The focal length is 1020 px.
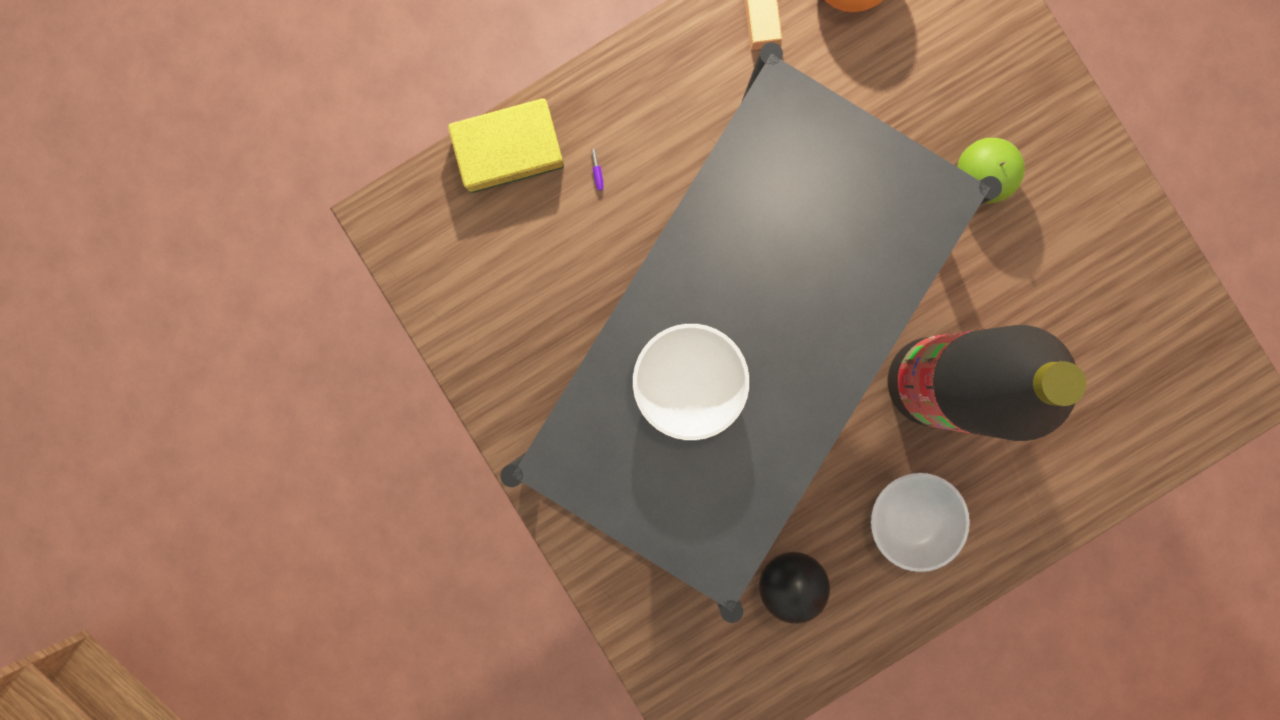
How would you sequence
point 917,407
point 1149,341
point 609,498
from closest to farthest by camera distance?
point 609,498 < point 917,407 < point 1149,341

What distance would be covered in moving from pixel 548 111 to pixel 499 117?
0.047 meters

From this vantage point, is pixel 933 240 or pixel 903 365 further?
pixel 903 365

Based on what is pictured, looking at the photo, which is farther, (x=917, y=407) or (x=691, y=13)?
(x=691, y=13)

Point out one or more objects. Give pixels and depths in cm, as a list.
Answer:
- sponge (506, 146): 97.1 cm
- plug (597, 172): 99.5 cm

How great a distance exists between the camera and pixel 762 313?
0.823m

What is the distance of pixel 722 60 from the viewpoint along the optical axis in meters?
1.005

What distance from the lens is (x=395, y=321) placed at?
1.777m

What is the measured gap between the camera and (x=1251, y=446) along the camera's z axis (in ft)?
5.820

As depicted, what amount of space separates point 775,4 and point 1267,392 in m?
0.614

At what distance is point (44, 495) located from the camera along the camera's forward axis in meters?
1.772

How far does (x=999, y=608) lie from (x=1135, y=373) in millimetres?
887

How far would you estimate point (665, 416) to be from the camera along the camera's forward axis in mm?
813

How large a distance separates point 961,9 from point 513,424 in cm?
60.3

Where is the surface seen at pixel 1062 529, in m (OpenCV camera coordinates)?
(0.414, 0.166, 0.998)

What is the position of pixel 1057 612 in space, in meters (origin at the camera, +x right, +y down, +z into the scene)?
(0.726, 0.439, 1.769)

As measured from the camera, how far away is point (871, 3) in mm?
960

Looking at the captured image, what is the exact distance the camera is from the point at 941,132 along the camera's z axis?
39.52 inches
